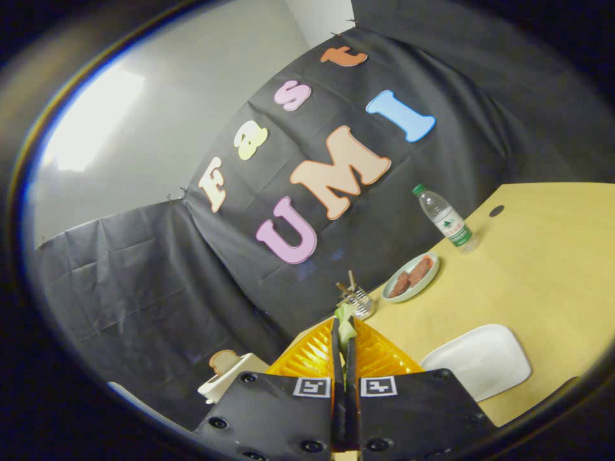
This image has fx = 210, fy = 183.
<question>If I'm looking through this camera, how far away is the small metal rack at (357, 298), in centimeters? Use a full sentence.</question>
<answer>The estimated depth of the small metal rack at (357, 298) from the camera is 61.0 cm.</answer>
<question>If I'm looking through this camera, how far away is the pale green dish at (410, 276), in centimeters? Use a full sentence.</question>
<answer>The estimated depth of the pale green dish at (410, 276) from the camera is 55.4 cm.</answer>
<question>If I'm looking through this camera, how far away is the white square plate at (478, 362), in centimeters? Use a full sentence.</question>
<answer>The estimated depth of the white square plate at (478, 362) from the camera is 14.1 cm.</answer>
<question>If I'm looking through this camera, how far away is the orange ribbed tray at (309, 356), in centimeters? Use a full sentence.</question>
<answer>The estimated depth of the orange ribbed tray at (309, 356) from the camera is 9.3 cm.</answer>
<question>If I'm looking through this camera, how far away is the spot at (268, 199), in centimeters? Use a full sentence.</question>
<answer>The estimated depth of the spot at (268, 199) from the camera is 110.3 cm.</answer>
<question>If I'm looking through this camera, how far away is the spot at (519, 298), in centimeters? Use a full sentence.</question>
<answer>The estimated depth of the spot at (519, 298) from the camera is 17.2 cm.</answer>
